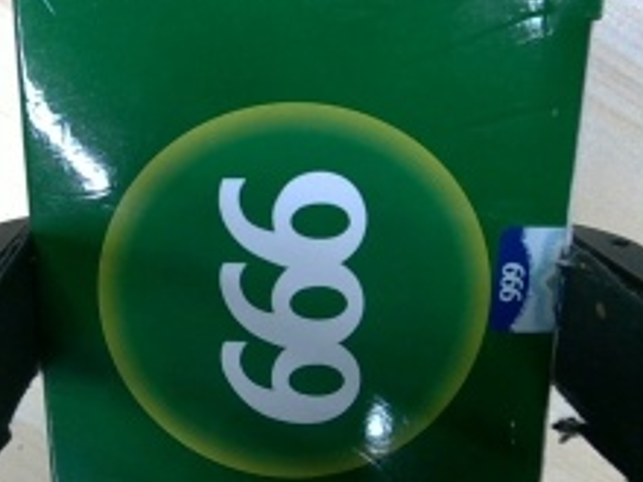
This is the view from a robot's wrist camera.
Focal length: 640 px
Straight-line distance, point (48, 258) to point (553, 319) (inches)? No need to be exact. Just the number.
3
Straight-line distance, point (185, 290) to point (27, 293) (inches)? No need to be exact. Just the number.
1
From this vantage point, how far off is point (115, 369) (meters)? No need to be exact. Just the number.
0.09
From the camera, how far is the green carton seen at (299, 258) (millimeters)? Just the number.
84
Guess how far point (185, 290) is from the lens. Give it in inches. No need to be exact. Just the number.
3
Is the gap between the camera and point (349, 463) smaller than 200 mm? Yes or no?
Yes.
